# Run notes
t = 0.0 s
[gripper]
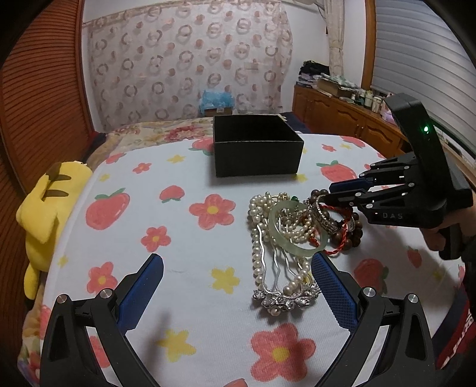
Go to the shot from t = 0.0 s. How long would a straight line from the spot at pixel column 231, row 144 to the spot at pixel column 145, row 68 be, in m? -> 2.016
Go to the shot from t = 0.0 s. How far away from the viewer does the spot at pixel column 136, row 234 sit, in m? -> 0.189
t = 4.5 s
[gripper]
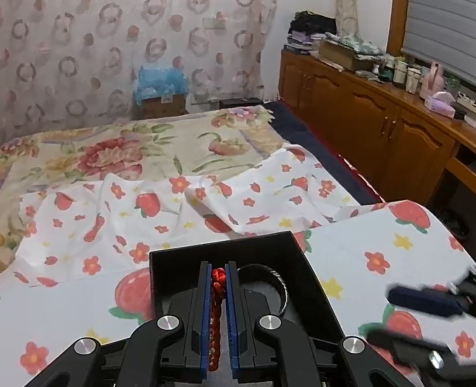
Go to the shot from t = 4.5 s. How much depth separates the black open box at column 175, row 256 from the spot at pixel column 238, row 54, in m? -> 1.623
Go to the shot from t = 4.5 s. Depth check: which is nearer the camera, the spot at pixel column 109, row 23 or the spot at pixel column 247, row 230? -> spot at pixel column 247, row 230
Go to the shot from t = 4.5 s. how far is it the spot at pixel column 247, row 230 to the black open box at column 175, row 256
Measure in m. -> 0.410
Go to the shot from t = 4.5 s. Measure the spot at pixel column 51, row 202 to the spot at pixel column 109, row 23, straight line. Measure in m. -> 1.408
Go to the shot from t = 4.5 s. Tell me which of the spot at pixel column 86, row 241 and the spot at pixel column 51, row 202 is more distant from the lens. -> spot at pixel column 51, row 202
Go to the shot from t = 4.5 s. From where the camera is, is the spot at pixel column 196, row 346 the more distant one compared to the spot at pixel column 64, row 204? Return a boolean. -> False
